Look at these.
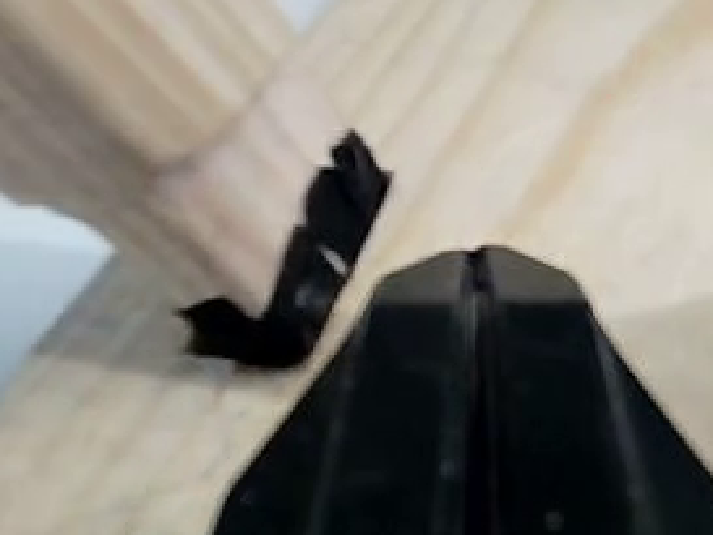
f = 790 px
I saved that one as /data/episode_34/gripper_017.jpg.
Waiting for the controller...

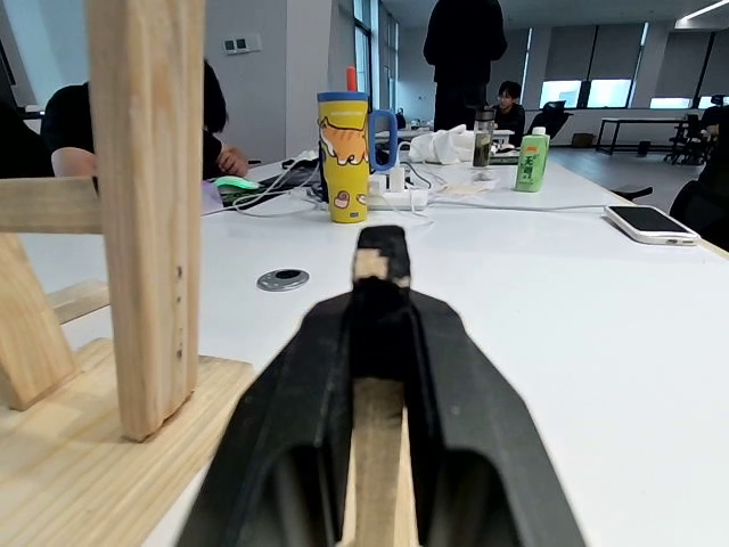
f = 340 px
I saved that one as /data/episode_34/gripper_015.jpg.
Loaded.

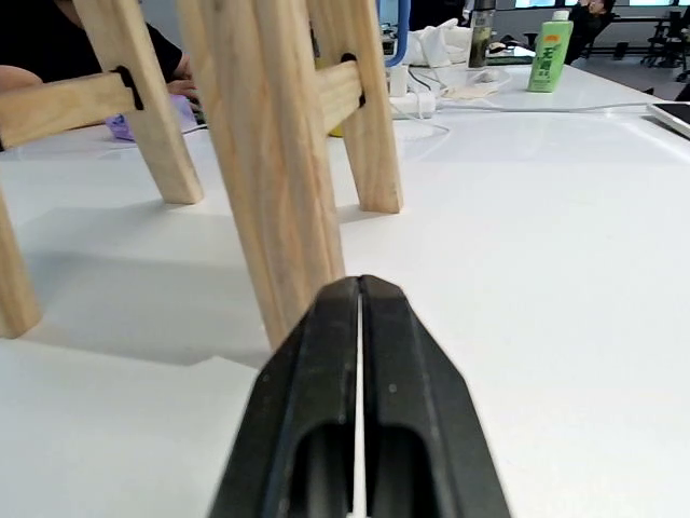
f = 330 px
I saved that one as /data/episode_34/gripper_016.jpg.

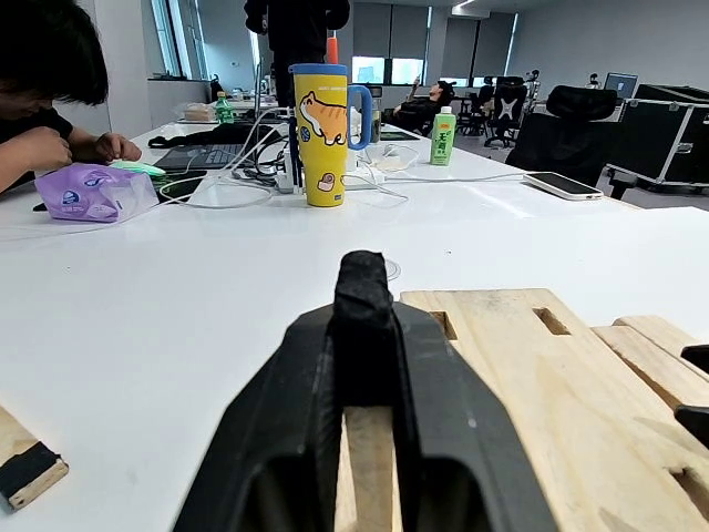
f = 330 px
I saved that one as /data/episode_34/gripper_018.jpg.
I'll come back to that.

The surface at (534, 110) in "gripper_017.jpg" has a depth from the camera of 13.0 centimeters.
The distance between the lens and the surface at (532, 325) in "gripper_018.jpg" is 23.1 centimeters.
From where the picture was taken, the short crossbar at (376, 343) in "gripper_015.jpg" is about 7.9 centimeters away.
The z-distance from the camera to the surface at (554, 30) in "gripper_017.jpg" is 14.5 centimeters.
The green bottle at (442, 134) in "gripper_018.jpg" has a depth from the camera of 84.2 centimeters.
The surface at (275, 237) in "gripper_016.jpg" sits 12.8 centimeters from the camera.
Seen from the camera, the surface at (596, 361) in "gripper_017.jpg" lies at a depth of 6.9 centimeters.
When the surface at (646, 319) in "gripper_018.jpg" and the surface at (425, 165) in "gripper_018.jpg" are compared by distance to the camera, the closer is the surface at (646, 319) in "gripper_018.jpg".
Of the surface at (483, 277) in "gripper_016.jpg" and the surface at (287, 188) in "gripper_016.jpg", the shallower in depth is the surface at (287, 188) in "gripper_016.jpg".
